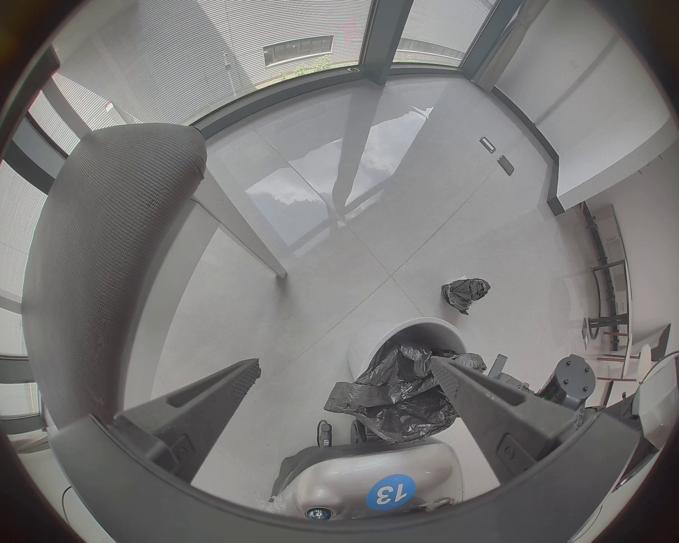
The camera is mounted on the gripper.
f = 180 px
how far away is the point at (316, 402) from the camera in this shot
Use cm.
45.0
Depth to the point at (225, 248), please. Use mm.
501
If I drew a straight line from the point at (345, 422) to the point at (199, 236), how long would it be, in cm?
58.4
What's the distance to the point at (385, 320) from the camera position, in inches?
20.6
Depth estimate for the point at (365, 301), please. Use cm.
52.5
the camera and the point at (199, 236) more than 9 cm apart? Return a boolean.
true
